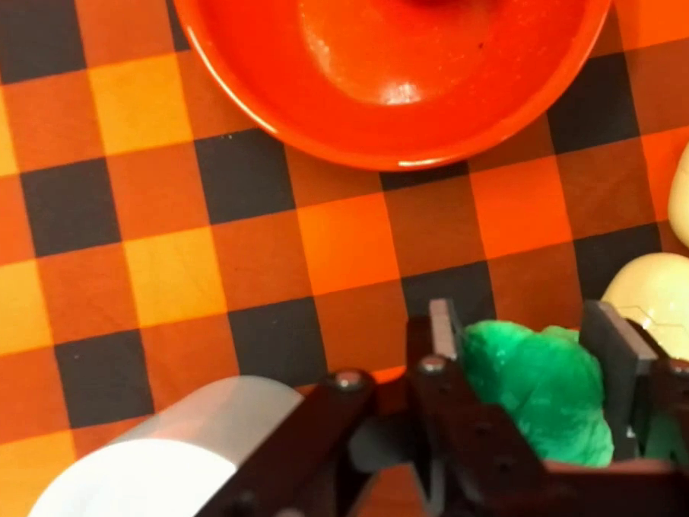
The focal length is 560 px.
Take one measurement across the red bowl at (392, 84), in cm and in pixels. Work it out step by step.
Actual span ≈ 12.7 cm
Edges: (220, 85), (567, 85)
Span in the image = 567 − 220 = 347 px
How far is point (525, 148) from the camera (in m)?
0.255
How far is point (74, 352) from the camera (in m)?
0.255
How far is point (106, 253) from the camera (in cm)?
25.5
